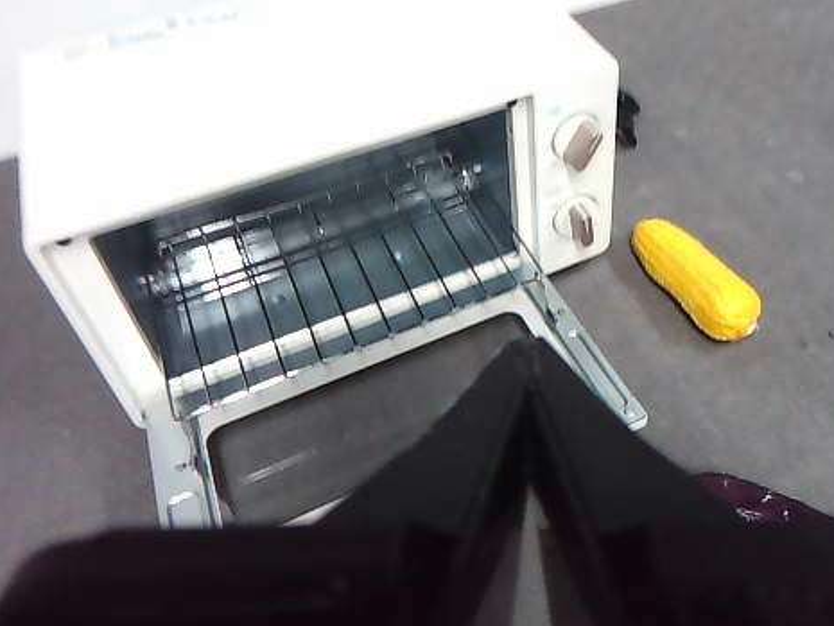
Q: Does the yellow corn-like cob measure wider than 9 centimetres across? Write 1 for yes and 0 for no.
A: 0
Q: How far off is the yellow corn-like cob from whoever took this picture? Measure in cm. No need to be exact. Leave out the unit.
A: 60
